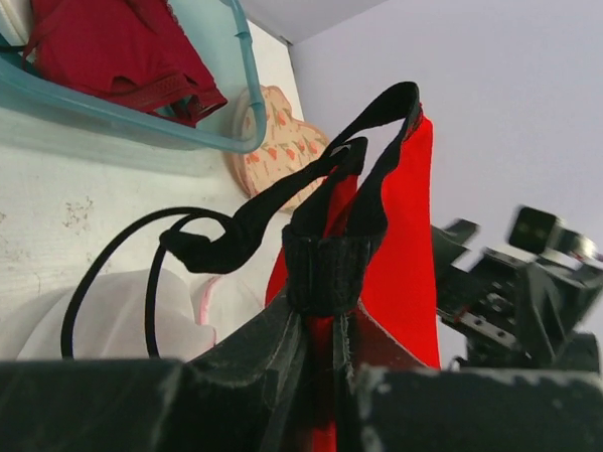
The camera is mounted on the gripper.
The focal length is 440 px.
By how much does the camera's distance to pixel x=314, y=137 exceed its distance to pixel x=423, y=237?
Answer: 637 millimeters
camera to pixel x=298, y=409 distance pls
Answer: 83 millimeters
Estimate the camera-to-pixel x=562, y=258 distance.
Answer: 383 millimeters
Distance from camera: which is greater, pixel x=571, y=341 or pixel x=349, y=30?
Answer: pixel x=349, y=30
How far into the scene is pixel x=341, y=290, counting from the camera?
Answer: 101 millimeters
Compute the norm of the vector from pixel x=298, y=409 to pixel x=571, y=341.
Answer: 374 millimeters
